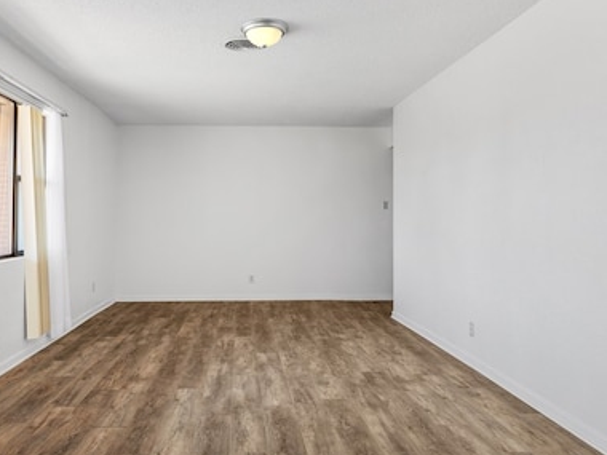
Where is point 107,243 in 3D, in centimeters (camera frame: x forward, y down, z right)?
(642, 22, -278)

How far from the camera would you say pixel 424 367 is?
4.06m

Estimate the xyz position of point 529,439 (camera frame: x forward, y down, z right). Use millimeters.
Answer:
(2789, 1147, 1206)

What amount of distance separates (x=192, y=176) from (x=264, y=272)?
1.83m

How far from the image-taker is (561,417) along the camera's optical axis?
118 inches

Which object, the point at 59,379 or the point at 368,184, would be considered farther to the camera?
the point at 368,184

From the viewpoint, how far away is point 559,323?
3.03m

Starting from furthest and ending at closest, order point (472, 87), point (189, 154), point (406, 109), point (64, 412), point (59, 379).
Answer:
point (189, 154) > point (406, 109) > point (472, 87) > point (59, 379) > point (64, 412)

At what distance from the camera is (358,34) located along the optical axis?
3573 millimetres

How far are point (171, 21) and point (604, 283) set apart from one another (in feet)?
10.1

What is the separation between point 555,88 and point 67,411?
11.9 ft

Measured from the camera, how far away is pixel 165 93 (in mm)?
5118

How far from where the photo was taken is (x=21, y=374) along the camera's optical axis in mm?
3524

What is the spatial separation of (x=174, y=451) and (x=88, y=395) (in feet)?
3.51

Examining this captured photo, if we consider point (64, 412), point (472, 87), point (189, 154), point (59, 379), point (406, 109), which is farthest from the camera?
point (189, 154)

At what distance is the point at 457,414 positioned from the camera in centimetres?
311

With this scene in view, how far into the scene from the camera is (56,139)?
4.36m

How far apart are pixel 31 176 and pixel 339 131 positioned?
15.2 feet

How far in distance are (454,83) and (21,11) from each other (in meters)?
3.57

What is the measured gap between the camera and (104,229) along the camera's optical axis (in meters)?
6.25

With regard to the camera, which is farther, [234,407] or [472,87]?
[472,87]

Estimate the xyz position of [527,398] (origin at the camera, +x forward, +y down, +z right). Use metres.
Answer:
(3.33, 1.11, 1.44)

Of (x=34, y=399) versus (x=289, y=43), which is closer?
(x=34, y=399)
